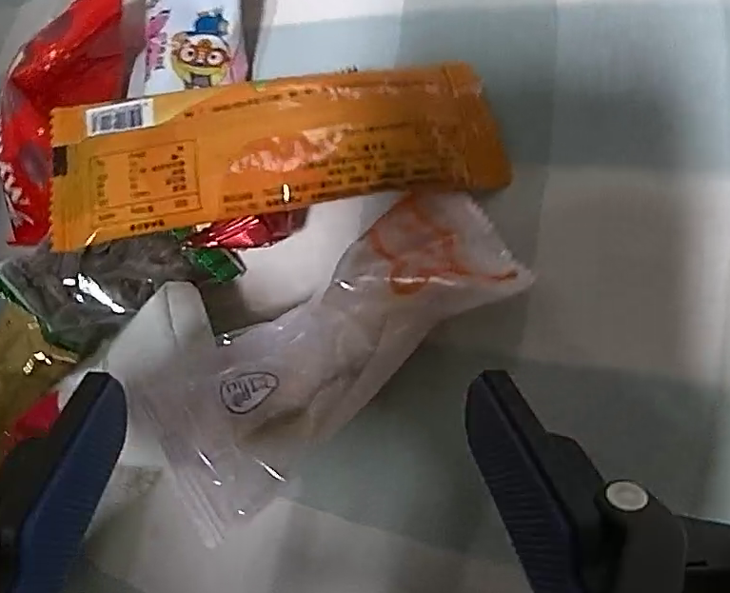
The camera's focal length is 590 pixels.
more distant of the spot at (x=10, y=279) / the spot at (x=658, y=464) = The spot at (x=10, y=279)
distance between the spot at (x=329, y=50) and the spot at (x=573, y=572) = 6.9 inches
proximity winner the spot at (x=582, y=141) vs the spot at (x=329, y=50) = The spot at (x=582, y=141)
deeper of the spot at (x=573, y=572) and the spot at (x=689, y=495) = The spot at (x=689, y=495)
straight-line distance the spot at (x=10, y=279) to the spot at (x=552, y=583) = 7.0 inches
lens-to-spot at (x=552, y=583) distance = 3.0 inches
